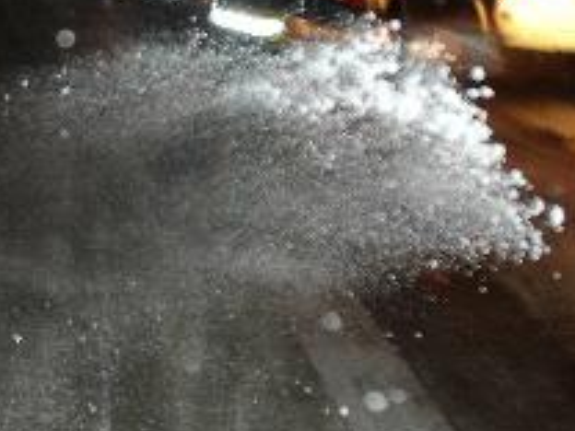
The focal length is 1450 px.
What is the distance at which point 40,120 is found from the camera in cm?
996

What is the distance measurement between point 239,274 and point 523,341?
1.29m

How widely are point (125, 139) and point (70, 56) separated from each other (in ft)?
14.3

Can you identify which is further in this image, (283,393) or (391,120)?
(391,120)

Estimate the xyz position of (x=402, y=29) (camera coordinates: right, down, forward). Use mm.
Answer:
(1183, -1950, 15395)

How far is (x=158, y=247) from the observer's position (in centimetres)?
690

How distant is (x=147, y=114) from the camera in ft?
33.2

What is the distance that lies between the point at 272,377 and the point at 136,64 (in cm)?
723

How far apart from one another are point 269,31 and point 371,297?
230 cm

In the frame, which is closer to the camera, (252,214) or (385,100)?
(252,214)

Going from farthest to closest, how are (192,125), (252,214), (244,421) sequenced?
(192,125) → (252,214) → (244,421)

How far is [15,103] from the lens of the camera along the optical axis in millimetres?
10602

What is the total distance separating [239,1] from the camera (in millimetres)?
8182

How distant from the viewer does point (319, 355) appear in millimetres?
5591

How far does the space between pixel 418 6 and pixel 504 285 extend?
885 cm

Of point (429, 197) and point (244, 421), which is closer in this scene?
point (244, 421)

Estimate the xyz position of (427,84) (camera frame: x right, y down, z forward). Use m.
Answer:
(1.22, -1.16, 13.06)

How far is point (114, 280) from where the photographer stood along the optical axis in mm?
6331

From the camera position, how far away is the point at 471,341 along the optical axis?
596 centimetres

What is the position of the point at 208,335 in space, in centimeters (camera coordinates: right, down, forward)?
(-31, 47, 571)

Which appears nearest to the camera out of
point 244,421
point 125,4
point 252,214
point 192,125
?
point 244,421

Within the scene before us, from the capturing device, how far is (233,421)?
486cm

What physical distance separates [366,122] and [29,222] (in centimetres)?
383
